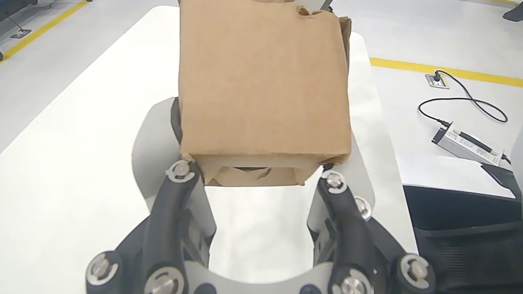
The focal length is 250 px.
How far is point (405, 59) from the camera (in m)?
1.671
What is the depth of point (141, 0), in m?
2.187
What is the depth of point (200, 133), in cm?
9.7
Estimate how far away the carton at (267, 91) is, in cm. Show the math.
Actual size ≈ 7.1 cm
Edges: (178, 91), (347, 91)
Size in the image = 347 − 178 = 169 px
Distance = focal length × actual size / size in the image = 250 × 7.1 / 169 = 10.5 cm
